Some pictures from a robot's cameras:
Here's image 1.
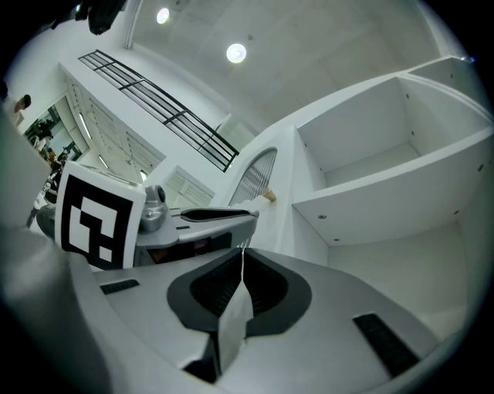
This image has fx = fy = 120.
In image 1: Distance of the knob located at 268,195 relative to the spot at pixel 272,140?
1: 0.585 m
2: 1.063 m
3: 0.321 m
3

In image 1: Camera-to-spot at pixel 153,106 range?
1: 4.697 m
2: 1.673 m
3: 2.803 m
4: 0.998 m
2

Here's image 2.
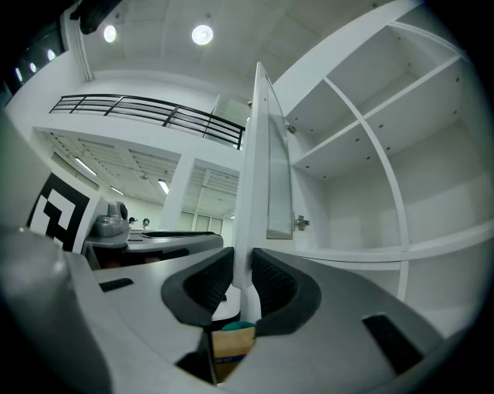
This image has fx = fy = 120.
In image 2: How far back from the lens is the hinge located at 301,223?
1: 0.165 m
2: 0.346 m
2

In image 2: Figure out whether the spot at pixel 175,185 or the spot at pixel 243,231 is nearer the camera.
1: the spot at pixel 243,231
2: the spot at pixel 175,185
1

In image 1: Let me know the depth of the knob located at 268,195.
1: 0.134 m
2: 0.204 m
2

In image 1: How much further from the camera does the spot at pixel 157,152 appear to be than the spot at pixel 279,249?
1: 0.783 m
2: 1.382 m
2

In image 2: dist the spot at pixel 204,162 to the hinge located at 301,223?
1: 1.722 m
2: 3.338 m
1

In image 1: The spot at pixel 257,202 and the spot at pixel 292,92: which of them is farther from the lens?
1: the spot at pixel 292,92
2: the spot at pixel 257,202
1

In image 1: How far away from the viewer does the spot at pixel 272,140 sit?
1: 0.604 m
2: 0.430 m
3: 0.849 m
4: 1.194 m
2

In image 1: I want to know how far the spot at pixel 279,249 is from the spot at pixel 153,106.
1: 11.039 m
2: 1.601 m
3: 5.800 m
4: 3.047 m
4

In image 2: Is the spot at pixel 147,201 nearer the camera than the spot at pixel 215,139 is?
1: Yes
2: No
2

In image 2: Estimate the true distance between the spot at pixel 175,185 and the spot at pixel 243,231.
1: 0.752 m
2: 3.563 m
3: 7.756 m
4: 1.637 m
4

